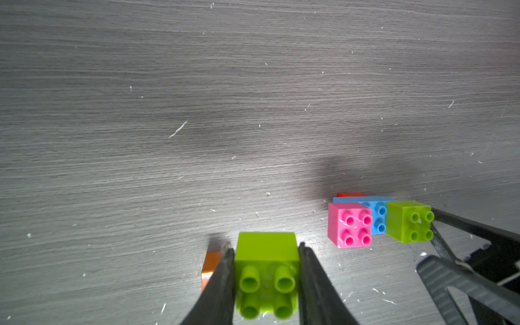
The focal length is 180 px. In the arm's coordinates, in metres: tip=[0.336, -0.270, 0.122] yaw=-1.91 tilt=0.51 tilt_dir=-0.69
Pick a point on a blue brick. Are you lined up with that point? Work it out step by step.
Blue brick: at (376, 202)
Where the gripper would land: (264, 259)
Error right in the picture ≈ 0.121 m
Error up in the picture ≈ 0.010 m
Picture right, in the arm's axes = (cos(yaw), sin(yaw)) = (cos(-1.91), sin(-1.91)) = (-0.333, -0.943)
Picture up, in the arm's axes = (-sin(yaw), cos(yaw)) = (0.943, -0.333)
Move = error right × picture right + error up × picture up = 0.121 × (-0.333, -0.943) + 0.010 × (0.943, -0.333) = (-0.031, -0.117) m
New position = tip + move = (0.336, -0.270) + (-0.031, -0.117) = (0.305, -0.387) m
Length of the move = √((-0.031)² + (-0.117)²) = 0.121 m
Lined up (within 0.02 m)? 0.121 ≥ 0.02, so no
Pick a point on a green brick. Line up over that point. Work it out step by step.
Green brick: at (266, 256)
Where the gripper would land: (264, 259)
Error right in the picture ≈ -0.002 m
Error up in the picture ≈ 0.009 m
Picture right, in the arm's axes = (cos(yaw), sin(yaw)) = (cos(-1.91), sin(-1.91)) = (-0.333, -0.943)
Picture up, in the arm's axes = (-sin(yaw), cos(yaw)) = (0.943, -0.333)
Move = error right × picture right + error up × picture up = -0.002 × (-0.333, -0.943) + 0.009 × (0.943, -0.333) = (0.009, -0.001) m
New position = tip + move = (0.336, -0.270) + (0.009, -0.001) = (0.345, -0.271) m
Length of the move = √(0.009² + (-0.001)²) = 0.009 m
Lined up to begin with (within 0.02 m)? 0.009 < 0.02, so yes
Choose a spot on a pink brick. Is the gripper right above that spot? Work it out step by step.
Pink brick: at (349, 215)
Where the gripper would land: (264, 259)
Error right in the picture ≈ 0.079 m
Error up in the picture ≈ 0.005 m
Picture right, in the arm's axes = (cos(yaw), sin(yaw)) = (cos(-1.91), sin(-1.91)) = (-0.333, -0.943)
Picture up, in the arm's axes = (-sin(yaw), cos(yaw)) = (0.943, -0.333)
Move = error right × picture right + error up × picture up = 0.079 × (-0.333, -0.943) + 0.005 × (0.943, -0.333) = (-0.022, -0.076) m
New position = tip + move = (0.336, -0.270) + (-0.022, -0.076) = (0.314, -0.346) m
Length of the move = √((-0.022)² + (-0.076)²) = 0.079 m
Lined up (within 0.02 m)? 0.079 ≥ 0.02, so no
